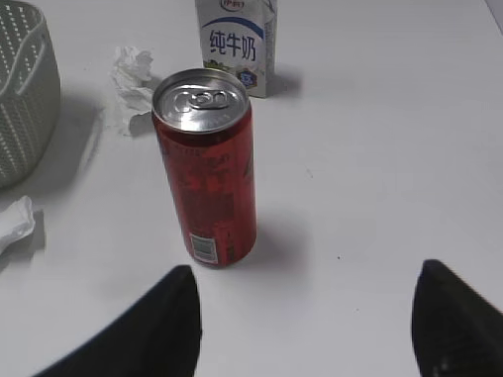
**If the left and right halves of the photo were swapped, would the tissue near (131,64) end up in the right half?**
yes

**When the tissue is dragged toward the photo's centre, which side of it trails, right or left?**
left

